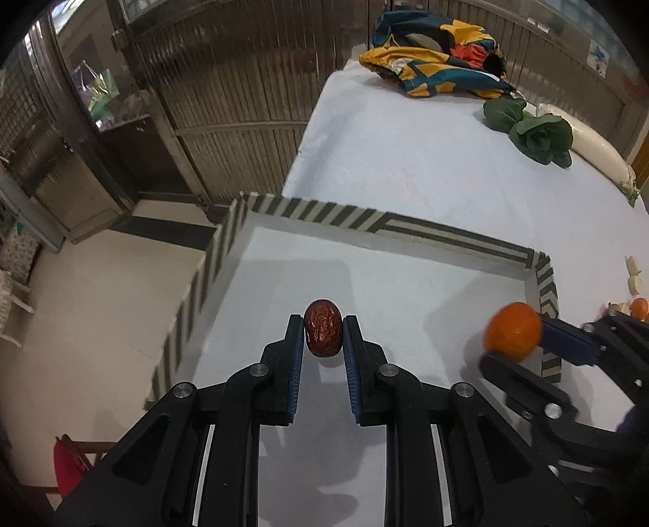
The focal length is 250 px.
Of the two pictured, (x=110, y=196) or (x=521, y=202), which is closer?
(x=521, y=202)

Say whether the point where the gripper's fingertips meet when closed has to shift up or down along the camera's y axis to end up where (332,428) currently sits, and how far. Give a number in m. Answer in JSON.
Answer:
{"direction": "down", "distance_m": 0.057}

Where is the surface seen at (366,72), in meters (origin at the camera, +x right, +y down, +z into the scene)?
(0.082, -0.355, 0.356)

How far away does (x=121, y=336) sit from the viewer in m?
0.944

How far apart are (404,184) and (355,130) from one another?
0.100 meters

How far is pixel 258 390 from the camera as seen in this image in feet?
0.237

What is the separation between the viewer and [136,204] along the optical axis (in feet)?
4.555

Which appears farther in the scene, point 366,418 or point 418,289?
point 418,289

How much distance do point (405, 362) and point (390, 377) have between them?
0.070 metres

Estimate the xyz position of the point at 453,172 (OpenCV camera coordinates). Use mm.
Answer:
(131, -92, 212)

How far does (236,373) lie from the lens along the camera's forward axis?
2.97 inches

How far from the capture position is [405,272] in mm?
162

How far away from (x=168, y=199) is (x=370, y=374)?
1.659 metres

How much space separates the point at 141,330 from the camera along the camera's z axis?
3.138 ft

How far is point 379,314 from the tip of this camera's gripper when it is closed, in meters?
0.041

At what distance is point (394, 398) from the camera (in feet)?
0.215

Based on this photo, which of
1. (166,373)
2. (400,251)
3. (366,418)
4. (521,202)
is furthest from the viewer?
(521,202)

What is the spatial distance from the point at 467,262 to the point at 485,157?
0.166 meters

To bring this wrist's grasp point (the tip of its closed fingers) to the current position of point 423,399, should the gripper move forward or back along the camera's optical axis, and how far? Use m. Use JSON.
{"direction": "back", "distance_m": 0.068}

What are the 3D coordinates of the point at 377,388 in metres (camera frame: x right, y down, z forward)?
(0.018, 0.040, 0.073)

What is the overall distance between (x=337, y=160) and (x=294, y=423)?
0.725 ft

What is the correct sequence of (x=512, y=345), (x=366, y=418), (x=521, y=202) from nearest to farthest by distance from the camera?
(x=366, y=418), (x=512, y=345), (x=521, y=202)

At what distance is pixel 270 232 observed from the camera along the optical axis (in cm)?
18.5

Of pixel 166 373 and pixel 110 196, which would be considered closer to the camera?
pixel 166 373

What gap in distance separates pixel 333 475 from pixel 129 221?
1853 mm

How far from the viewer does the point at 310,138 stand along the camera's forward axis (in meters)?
0.281

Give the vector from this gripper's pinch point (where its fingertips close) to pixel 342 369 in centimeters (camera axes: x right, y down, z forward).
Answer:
(1.2, 2.6, 0.5)
